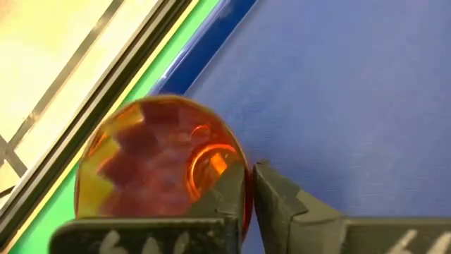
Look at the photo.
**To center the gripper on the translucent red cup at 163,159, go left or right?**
left

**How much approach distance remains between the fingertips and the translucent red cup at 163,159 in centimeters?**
1.3

